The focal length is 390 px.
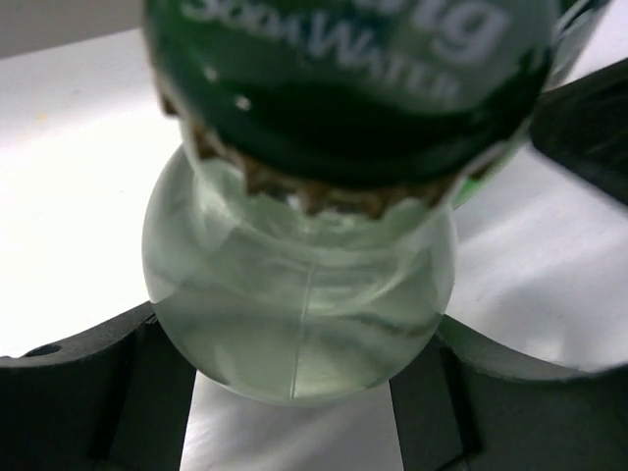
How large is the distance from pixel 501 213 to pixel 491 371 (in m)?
0.171

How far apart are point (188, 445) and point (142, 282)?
7.4 cm

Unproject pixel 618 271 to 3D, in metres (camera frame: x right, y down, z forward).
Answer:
(0.167, 0.018, 0.207)

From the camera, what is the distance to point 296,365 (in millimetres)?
92

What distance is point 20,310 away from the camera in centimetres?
16.7

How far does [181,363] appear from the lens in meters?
0.112

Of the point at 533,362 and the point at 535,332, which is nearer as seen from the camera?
the point at 533,362

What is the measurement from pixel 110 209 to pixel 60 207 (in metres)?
0.023

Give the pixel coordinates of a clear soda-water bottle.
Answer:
[295,314]

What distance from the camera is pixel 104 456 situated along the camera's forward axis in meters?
0.075

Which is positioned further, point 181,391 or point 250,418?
point 250,418

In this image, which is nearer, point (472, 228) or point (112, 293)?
point (112, 293)

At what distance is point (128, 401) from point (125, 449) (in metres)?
0.010

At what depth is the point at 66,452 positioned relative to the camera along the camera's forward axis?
65mm

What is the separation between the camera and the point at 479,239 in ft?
0.666

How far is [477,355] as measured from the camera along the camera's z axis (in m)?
0.074

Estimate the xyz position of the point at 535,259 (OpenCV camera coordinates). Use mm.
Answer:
(119, 12, 204)

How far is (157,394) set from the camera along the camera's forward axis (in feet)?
0.314
